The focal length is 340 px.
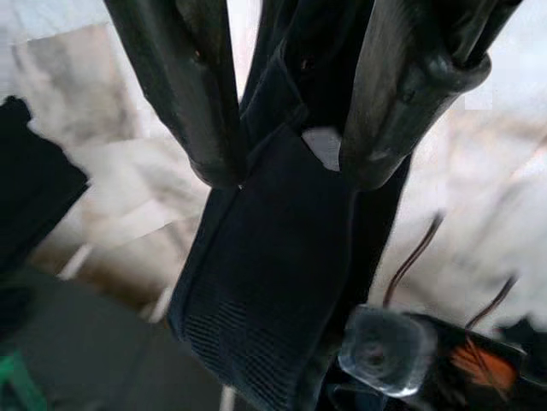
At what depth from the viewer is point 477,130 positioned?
842mm

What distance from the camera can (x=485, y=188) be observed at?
94.3cm

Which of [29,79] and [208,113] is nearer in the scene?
[208,113]

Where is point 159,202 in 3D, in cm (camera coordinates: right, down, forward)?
(-37.6, -3.1, 111.8)

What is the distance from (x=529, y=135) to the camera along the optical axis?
2.680ft

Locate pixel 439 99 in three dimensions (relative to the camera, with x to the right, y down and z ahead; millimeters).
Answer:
(30, -20, 61)

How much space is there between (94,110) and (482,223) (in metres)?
1.172

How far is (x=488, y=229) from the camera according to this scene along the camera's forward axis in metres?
1.035

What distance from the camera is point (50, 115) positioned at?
95.6 cm

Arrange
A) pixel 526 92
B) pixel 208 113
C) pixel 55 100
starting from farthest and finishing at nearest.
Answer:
pixel 55 100, pixel 526 92, pixel 208 113

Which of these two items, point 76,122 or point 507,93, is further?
point 76,122

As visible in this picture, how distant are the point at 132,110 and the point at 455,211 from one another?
38.09 inches

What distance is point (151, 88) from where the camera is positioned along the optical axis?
0.200 ft

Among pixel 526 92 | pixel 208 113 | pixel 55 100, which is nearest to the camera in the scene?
pixel 208 113

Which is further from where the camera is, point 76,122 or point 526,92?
point 76,122

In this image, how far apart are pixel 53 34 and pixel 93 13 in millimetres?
129

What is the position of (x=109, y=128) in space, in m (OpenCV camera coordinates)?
(-0.461, -0.236, 0.952)

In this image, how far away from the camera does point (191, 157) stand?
79mm

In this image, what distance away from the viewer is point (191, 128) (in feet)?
0.219

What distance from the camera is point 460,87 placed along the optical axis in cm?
5.9

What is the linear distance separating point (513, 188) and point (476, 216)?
0.402 ft

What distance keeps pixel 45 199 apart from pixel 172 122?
0.916 m

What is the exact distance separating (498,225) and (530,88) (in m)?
0.437
